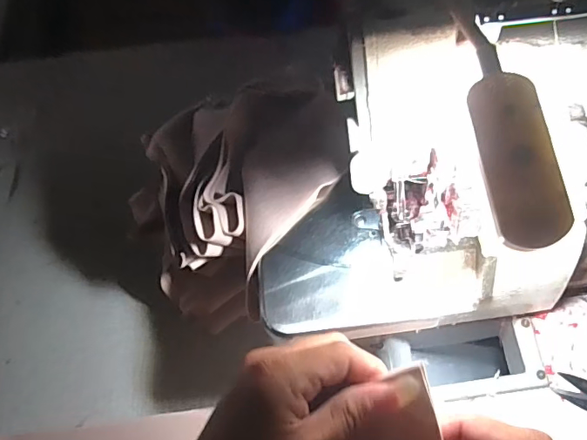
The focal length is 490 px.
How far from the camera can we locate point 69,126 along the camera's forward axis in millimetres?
571

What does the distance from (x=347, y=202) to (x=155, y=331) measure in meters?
0.206

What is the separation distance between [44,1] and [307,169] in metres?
2.032

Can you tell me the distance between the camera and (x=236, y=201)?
0.359 m

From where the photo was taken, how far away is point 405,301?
1.139 ft

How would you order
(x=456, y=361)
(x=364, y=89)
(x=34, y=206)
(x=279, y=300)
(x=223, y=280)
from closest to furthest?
(x=364, y=89) → (x=279, y=300) → (x=223, y=280) → (x=456, y=361) → (x=34, y=206)

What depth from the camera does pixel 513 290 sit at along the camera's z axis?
336 millimetres

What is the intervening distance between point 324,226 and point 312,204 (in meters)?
0.021

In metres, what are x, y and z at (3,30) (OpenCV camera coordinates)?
(-0.851, -0.561, 1.734)

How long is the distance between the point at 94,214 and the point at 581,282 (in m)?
0.467

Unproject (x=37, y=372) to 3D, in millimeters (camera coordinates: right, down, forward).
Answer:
(-208, 129, 437)

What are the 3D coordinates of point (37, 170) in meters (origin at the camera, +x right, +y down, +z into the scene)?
(-0.251, -0.046, 0.555)

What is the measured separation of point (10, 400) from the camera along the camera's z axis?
0.426 metres

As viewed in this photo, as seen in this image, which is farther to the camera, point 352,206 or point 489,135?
point 352,206

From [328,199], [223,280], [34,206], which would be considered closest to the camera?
[328,199]

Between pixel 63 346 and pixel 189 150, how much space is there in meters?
0.201

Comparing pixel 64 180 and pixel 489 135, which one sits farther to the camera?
pixel 64 180

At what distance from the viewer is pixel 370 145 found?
0.262 metres

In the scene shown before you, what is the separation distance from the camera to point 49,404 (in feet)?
1.371

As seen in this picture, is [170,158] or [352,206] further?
[170,158]

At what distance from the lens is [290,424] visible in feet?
0.638

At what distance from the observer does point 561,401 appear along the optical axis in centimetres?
34.1
